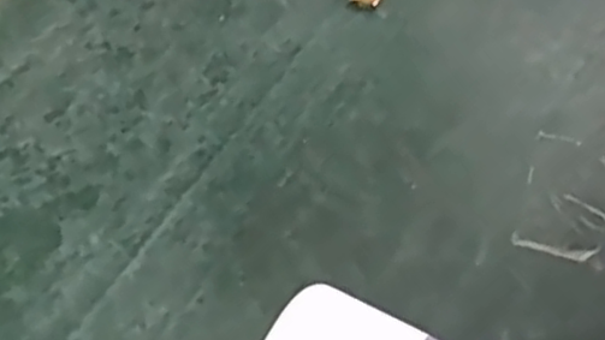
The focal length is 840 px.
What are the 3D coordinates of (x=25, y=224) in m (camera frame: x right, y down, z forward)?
(-0.110, 0.021, 0.335)

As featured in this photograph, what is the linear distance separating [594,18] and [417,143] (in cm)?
11.3

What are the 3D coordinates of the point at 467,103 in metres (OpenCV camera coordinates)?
(0.073, -0.029, 0.368)

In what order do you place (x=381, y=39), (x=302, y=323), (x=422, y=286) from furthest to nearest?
(x=381, y=39)
(x=422, y=286)
(x=302, y=323)

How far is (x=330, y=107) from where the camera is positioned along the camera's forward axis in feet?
1.194

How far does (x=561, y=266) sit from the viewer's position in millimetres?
328

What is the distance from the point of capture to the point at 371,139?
0.355m

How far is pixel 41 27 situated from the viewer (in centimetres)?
38.1

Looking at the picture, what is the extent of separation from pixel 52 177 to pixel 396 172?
142mm

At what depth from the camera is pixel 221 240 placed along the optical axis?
0.333 meters

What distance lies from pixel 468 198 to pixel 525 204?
23 mm

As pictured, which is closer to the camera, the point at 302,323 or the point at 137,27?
the point at 302,323

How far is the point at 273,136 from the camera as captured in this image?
357mm

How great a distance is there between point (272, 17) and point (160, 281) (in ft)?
0.449

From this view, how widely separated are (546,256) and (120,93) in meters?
0.192

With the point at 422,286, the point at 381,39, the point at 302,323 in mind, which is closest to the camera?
the point at 302,323

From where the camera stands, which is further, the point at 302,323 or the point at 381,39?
the point at 381,39

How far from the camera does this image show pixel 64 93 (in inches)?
14.37

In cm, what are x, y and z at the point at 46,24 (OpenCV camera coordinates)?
(-11.7, -6.7, 38.3)

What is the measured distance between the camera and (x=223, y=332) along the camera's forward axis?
12.31 inches

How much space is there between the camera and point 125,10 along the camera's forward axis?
1.273 feet

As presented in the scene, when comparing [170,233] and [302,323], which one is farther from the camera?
[170,233]

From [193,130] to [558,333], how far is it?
0.168 m
